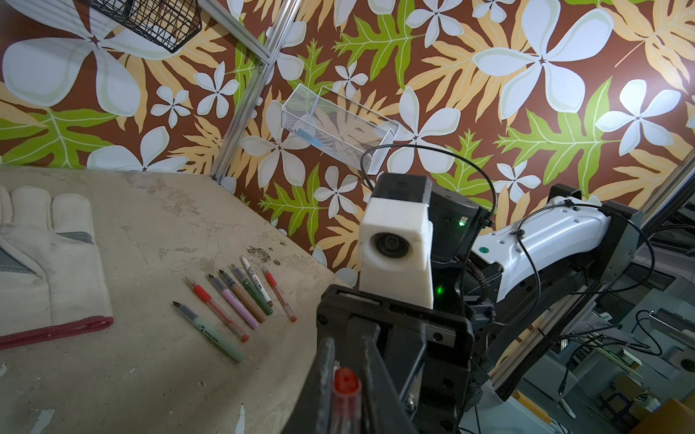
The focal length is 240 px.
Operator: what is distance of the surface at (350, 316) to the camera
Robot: approx. 15.6 cm
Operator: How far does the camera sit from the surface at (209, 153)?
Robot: approx. 75.9 cm
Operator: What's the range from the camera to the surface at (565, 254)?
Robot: approx. 30.2 cm
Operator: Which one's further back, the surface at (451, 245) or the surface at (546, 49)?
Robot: the surface at (546, 49)
